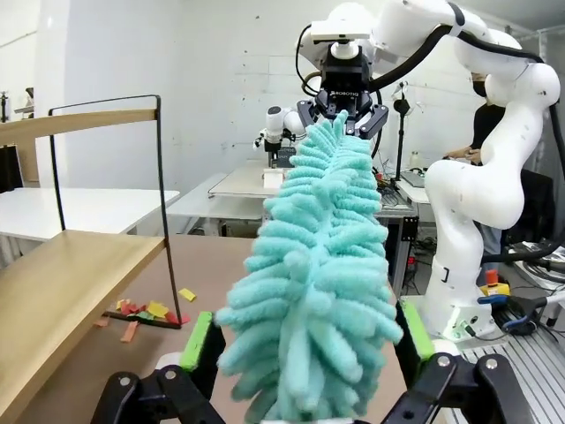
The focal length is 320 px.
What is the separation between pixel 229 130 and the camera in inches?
123.62

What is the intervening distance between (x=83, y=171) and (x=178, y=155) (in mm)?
1592

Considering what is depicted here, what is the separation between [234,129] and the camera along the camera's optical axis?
313.5 cm

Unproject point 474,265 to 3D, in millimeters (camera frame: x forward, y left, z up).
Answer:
(608, -418, -106)

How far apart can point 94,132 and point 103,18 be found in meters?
0.78

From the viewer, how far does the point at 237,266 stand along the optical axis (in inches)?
27.91

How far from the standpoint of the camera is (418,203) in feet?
5.38

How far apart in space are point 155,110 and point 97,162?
5.942ft

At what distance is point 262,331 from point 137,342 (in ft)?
1.40

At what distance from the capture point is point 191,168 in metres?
3.27

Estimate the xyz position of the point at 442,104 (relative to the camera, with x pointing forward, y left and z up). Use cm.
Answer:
(291.6, -166.7, 117.0)

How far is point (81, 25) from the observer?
1.37 meters

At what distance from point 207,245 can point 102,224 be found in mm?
413

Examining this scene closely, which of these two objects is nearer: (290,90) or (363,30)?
(363,30)

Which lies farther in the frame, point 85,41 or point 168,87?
point 168,87

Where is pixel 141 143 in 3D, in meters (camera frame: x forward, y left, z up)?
(2.415, 1.166, 0.602)

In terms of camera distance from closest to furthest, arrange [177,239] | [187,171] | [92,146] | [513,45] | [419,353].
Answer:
1. [419,353]
2. [513,45]
3. [177,239]
4. [92,146]
5. [187,171]

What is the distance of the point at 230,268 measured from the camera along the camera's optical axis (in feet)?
2.29

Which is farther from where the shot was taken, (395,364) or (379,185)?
(379,185)

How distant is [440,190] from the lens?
0.64 m

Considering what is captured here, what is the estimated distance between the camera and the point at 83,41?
1428 millimetres

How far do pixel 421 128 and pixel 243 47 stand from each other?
1.99m

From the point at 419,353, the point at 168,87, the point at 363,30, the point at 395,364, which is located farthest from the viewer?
the point at 168,87
